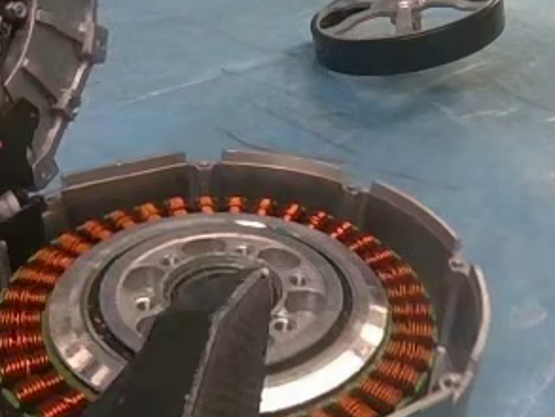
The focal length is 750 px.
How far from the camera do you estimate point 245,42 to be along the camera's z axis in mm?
337

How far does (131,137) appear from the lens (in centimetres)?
25.3

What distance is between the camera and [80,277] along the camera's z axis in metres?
0.137

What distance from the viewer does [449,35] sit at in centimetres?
28.2

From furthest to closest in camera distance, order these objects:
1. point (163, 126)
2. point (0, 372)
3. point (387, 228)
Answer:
point (163, 126)
point (387, 228)
point (0, 372)

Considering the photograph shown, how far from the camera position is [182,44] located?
0.333m

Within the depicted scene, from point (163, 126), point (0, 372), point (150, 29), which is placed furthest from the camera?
point (150, 29)

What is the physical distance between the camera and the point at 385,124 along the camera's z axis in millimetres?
271

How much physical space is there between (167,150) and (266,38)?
0.118 metres

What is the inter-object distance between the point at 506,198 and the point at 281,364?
0.131 meters

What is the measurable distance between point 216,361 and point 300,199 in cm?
9.1

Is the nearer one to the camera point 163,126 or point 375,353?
point 375,353

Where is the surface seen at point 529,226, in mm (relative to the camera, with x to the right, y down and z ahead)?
(75, 5, 213)

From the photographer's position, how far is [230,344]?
0.290 ft

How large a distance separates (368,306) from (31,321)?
0.189 feet

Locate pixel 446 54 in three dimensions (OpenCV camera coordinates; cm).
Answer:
(6.6, -6.0, 28.6)

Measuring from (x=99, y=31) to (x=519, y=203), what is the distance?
13.2 centimetres

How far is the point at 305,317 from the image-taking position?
0.131m

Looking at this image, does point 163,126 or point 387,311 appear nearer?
point 387,311

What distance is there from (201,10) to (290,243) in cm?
25.2

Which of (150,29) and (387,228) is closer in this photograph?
(387,228)

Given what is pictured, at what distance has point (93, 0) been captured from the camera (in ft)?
0.530

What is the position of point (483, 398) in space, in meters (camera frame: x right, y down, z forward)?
(0.044, 0.040, 0.153)
